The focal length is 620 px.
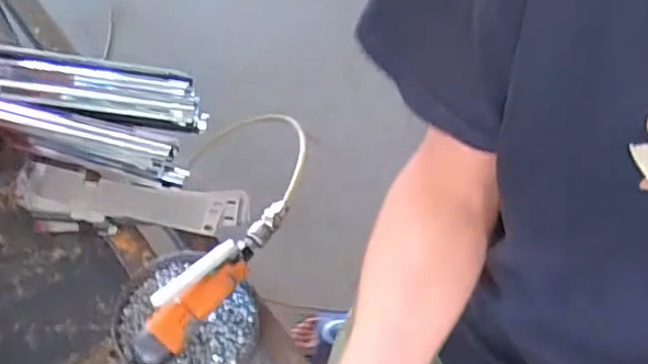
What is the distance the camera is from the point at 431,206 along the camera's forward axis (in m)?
0.43

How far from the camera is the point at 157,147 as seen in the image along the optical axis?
0.76 meters

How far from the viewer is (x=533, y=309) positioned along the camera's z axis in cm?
43.7

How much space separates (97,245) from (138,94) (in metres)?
0.20

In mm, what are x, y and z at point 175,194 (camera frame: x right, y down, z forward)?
(-169, 15, 717)

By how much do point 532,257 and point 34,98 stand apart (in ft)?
2.11

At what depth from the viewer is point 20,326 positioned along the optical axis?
2.111 feet

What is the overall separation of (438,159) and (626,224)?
132mm

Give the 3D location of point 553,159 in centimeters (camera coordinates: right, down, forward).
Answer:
(11.9, -1.2, 32.2)

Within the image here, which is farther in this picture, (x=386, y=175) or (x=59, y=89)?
(x=386, y=175)

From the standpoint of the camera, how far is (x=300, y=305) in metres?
1.58

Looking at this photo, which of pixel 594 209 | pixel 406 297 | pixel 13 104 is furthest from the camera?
pixel 13 104

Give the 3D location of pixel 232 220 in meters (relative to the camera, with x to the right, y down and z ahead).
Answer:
(-0.103, 0.045, 0.706)

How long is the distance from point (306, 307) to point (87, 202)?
0.95m

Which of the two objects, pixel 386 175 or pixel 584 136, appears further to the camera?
pixel 386 175

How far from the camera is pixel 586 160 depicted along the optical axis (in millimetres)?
306

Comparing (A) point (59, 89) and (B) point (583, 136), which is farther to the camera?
(A) point (59, 89)

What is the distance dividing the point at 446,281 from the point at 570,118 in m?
0.19

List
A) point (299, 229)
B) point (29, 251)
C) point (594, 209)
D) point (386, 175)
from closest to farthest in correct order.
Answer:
point (594, 209)
point (29, 251)
point (299, 229)
point (386, 175)

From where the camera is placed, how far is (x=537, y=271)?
40.7 cm

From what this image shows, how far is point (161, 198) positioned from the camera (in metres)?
0.72

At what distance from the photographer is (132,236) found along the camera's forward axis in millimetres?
705

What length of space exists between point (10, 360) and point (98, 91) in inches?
13.30
